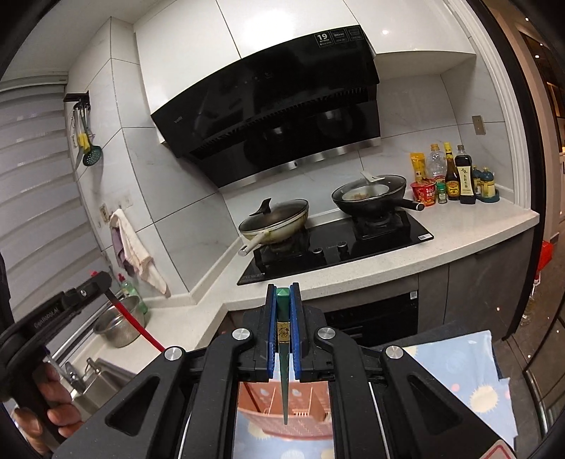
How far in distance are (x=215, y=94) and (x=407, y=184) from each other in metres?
1.017

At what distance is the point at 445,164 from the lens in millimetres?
843

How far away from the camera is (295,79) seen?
625 millimetres

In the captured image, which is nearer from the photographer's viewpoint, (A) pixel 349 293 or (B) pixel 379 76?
(A) pixel 349 293

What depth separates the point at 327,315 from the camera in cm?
71.6

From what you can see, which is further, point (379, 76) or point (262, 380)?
point (379, 76)

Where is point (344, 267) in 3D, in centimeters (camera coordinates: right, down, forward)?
(19.9, 9.9, 70.1)

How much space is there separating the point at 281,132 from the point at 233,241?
658 millimetres

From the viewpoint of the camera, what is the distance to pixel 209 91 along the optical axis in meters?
0.653

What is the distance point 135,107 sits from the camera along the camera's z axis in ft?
2.091

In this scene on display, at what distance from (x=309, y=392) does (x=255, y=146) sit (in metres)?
0.968

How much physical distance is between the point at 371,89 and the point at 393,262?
26.08 inches

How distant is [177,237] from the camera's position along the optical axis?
804mm

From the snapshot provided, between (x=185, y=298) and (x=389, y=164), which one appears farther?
(x=389, y=164)

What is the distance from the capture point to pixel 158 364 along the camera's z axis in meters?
0.054

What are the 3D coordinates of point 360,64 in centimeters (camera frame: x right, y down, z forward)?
(26.8, -61.0, 55.6)

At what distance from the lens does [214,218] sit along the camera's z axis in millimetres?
1100
